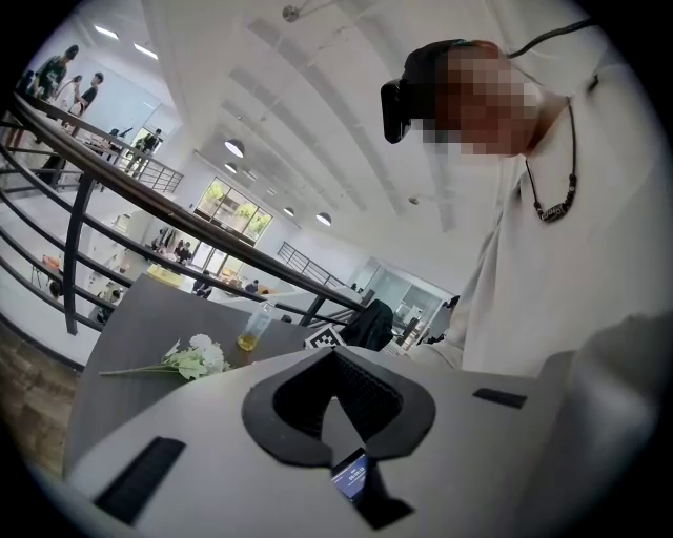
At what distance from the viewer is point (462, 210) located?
8.706 ft

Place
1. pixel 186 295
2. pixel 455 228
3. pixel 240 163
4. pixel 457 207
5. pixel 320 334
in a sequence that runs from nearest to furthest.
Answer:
1. pixel 320 334
2. pixel 186 295
3. pixel 457 207
4. pixel 455 228
5. pixel 240 163

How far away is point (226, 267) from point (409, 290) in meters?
7.695

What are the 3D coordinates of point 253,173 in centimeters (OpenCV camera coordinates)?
(-315.2, -378.1, 537.8)

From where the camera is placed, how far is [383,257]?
14.780ft

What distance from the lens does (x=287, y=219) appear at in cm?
723.9

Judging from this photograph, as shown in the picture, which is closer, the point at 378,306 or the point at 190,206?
the point at 378,306

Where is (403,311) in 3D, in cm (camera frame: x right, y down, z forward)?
(234.3, 143.7, 500.5)

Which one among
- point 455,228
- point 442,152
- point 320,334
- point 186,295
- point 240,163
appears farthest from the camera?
point 240,163

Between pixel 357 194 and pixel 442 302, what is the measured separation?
437.4 cm

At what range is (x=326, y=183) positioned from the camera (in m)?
4.950

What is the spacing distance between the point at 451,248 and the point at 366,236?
2.605 m

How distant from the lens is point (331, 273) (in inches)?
218.30

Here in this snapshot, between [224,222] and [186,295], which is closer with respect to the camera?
[186,295]

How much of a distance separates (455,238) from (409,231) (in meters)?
1.284

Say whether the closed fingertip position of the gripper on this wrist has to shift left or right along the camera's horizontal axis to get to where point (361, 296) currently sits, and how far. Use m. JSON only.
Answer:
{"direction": "right", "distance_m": 0.761}

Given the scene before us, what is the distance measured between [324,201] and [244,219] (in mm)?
3698

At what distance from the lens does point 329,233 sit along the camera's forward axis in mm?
6355

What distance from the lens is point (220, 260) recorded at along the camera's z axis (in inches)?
253.02

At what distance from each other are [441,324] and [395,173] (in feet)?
14.309

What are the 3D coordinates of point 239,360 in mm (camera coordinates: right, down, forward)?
(-292, 286, 411)

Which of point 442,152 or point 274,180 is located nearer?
point 442,152

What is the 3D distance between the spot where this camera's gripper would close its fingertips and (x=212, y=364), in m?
0.355

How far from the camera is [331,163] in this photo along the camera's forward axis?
4.017m

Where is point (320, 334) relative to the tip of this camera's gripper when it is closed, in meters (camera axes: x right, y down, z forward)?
(-0.036, 0.087, 0.213)

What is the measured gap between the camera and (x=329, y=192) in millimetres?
5412

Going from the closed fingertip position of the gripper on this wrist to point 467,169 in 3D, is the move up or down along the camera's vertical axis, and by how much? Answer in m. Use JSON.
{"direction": "up", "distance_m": 1.643}
